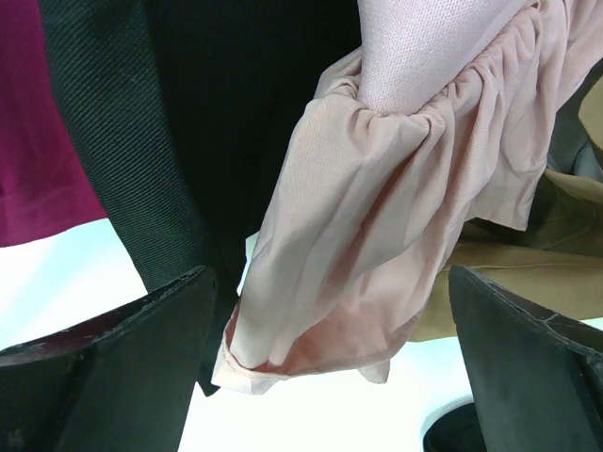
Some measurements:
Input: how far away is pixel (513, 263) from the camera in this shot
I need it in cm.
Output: 28.1 centimeters from the camera.
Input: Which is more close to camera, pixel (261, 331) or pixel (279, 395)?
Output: The nearer one is pixel (261, 331).
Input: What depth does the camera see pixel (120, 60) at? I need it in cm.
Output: It's about 10.5 centimeters away.
